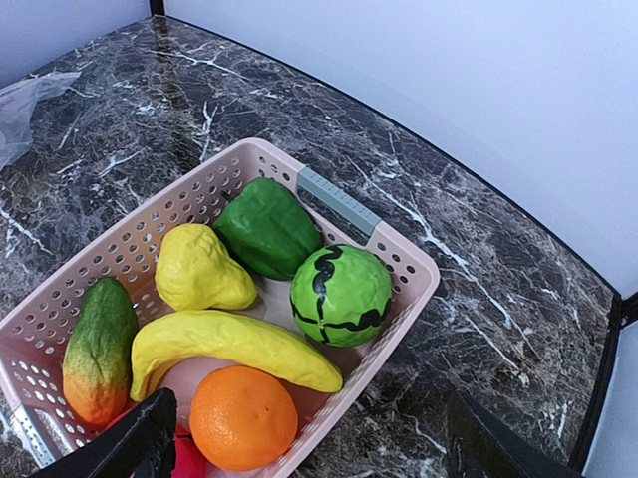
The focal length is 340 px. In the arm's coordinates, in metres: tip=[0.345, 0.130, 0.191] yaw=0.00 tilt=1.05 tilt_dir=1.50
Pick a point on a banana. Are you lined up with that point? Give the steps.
Banana: at (246, 341)
Where the gripper would land if lowered straight down: (287, 430)
Gap right in the picture ≈ -0.028 m
Gap up in the picture ≈ 0.056 m
Picture right, in the arm's axes = (cos(yaw), sin(yaw)) = (cos(0.00), sin(0.00)) = (1.000, 0.000)
Picture up, in the arm's axes = (-sin(yaw), cos(yaw)) = (0.000, 1.000)
Move = gap right · picture right + gap up · picture up = -0.028 · (1.000, 0.000) + 0.056 · (0.000, 1.000) = (-0.028, 0.056) m
Goal = tip + move = (0.345, 0.130) + (-0.028, 0.056) = (0.317, 0.186) m
Length of the move = √((-0.028)² + 0.056²) = 0.063 m
Lined up (within 0.02 m)? 0.063 ≥ 0.02, so no
